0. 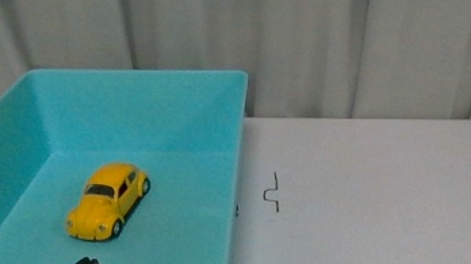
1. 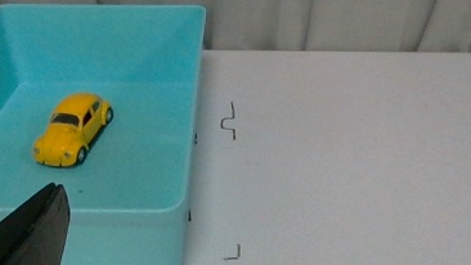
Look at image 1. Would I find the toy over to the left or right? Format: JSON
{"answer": "left"}
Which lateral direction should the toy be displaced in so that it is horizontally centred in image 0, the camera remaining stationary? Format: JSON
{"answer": "right"}
